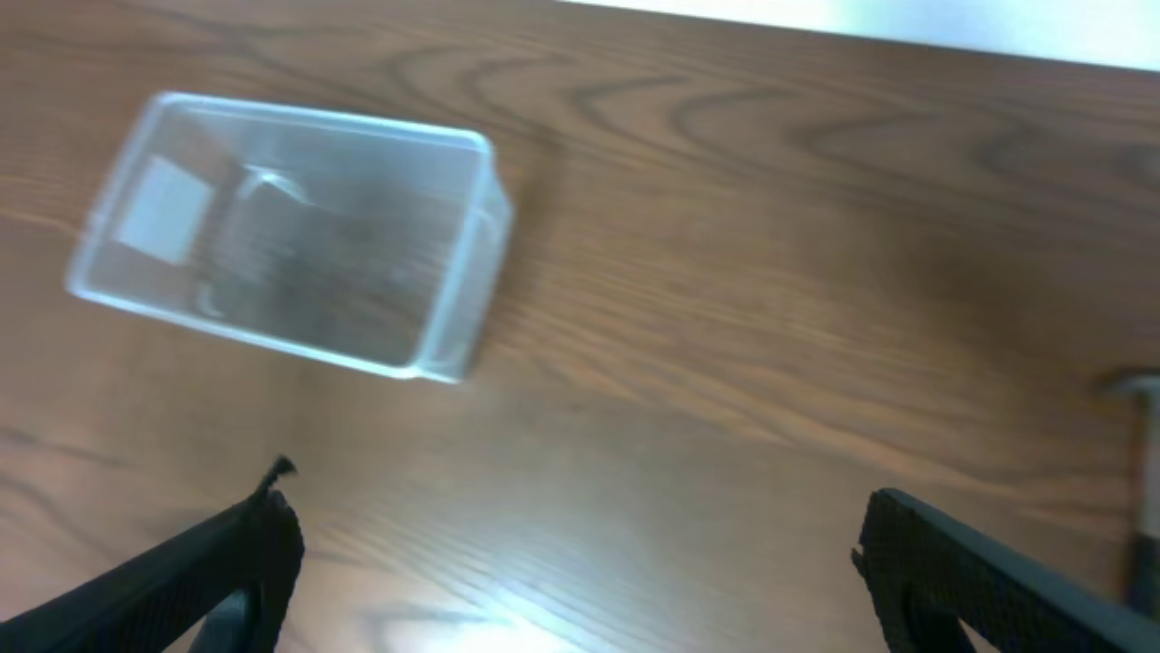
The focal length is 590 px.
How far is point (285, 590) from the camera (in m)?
0.09
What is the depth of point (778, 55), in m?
0.50
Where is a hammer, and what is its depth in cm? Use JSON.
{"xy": [1137, 381], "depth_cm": 38.8}
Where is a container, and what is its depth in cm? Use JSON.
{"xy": [299, 227], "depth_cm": 55.0}
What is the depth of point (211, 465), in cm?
50.3
